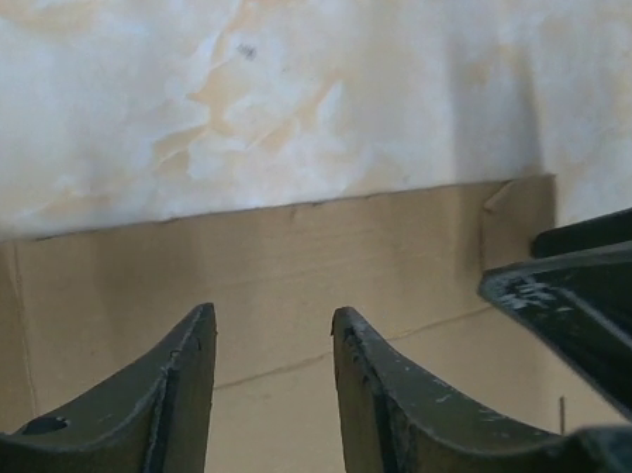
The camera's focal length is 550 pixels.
### Determine whether point (346,110) is positioned at a distance of less than 100 mm from the camera. Answer in JSON.
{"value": false}

### Could you figure out which of point (308,61) and point (408,292) is farther away? Answer in JSON.
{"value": "point (408,292)"}

### Which sits in front relative to the camera, point (535,4) or point (394,362)? Answer in JSON.
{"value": "point (394,362)"}

### Is point (431,313) less than 100 mm away from where the picture was taken? Answer in JSON.
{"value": false}

### What distance is point (235,285) from the camera at? Measure in mm. Answer in JSON.
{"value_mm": 190}

